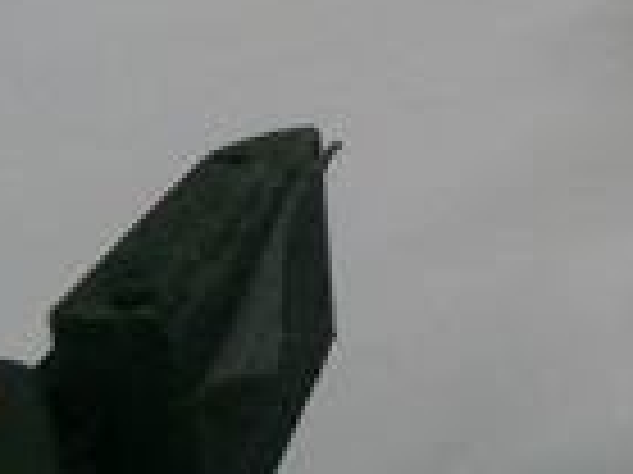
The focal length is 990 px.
From the viewpoint of this photo, point x=348, y=353 is 18.7 cm away.
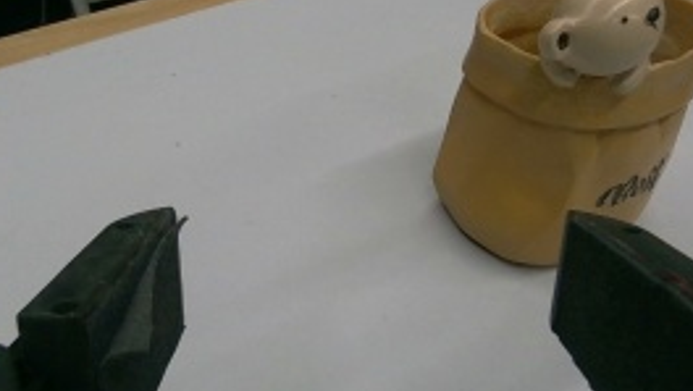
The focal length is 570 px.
From the viewpoint of this photo, point x=371, y=200 is 24.4 cm away.
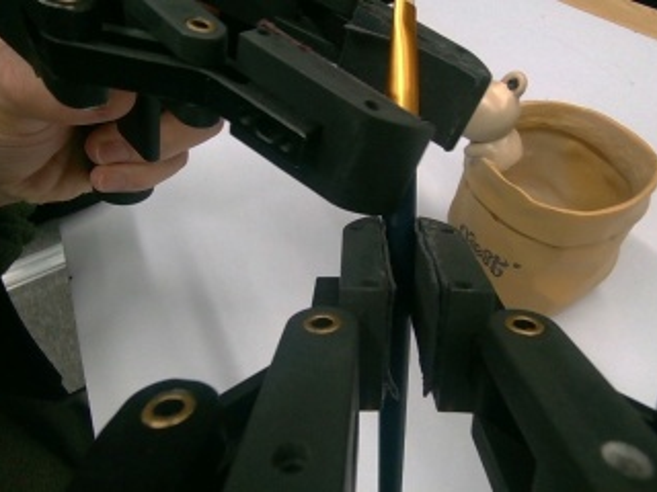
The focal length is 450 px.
From the viewpoint of this photo, point x=614, y=23 is 39.3 cm away.
